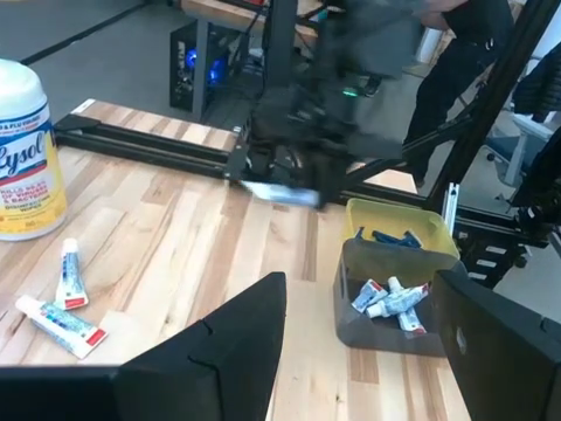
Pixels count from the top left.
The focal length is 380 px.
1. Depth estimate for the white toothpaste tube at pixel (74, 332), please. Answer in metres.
0.429 m
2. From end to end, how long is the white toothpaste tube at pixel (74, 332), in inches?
4.1 in
